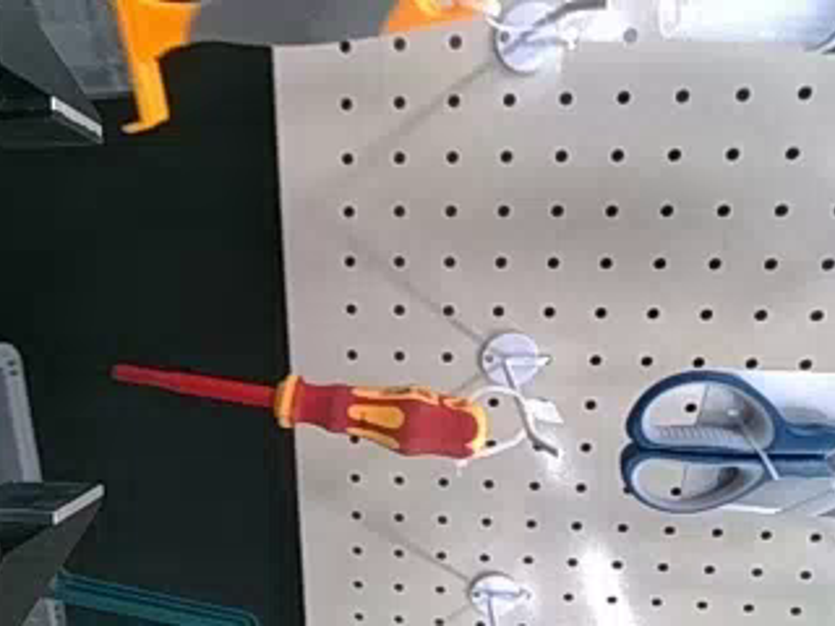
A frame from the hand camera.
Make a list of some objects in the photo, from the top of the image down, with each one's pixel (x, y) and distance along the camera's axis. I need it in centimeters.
- metal pegboard hook: [531, 37], 28.7 cm
- metal pegboard hook: [512, 361], 33.4 cm
- orange and gray tool: [410, 421], 26.3 cm
- metal pegboard hook: [494, 596], 38.5 cm

